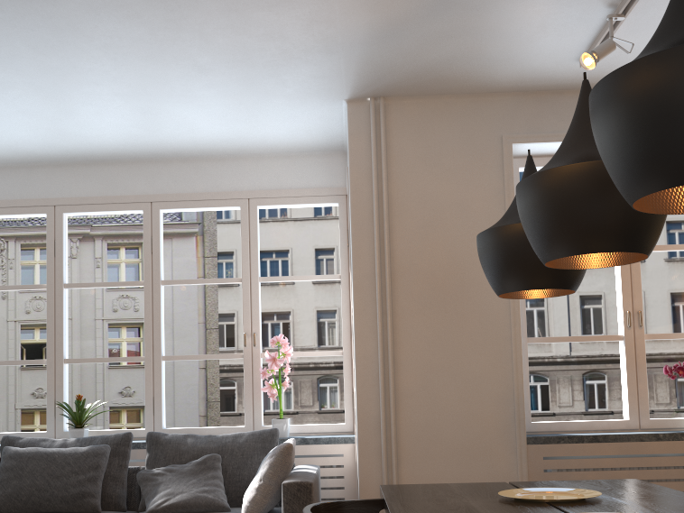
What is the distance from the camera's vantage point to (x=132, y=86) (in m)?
4.45

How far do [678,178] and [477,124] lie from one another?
335 cm

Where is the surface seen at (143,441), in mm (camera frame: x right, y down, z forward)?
(-1312, 1221, 5158)

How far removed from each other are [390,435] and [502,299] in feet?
3.27

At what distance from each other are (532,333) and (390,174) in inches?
1901

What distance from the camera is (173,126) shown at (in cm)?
509

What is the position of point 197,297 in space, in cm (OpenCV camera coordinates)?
(-1099, 315, 6027)

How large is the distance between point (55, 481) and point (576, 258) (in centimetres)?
340

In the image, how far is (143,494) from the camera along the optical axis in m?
4.45

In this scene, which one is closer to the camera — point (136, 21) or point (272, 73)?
point (136, 21)

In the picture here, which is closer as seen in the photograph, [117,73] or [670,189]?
[670,189]

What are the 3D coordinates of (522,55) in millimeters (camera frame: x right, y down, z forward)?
(928, -1026, 4261)

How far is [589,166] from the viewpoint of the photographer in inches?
82.4

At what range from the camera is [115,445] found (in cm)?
476

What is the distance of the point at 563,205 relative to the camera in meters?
2.12

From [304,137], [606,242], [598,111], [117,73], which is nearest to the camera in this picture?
[598,111]

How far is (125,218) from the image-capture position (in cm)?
6184

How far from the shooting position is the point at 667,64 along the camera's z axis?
4.72ft

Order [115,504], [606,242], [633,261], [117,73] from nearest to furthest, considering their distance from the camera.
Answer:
[606,242] → [633,261] → [117,73] → [115,504]

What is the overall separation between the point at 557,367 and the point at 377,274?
48152mm

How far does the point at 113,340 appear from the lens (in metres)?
60.2

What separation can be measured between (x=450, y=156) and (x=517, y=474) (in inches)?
72.9

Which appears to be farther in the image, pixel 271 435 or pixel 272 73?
pixel 271 435
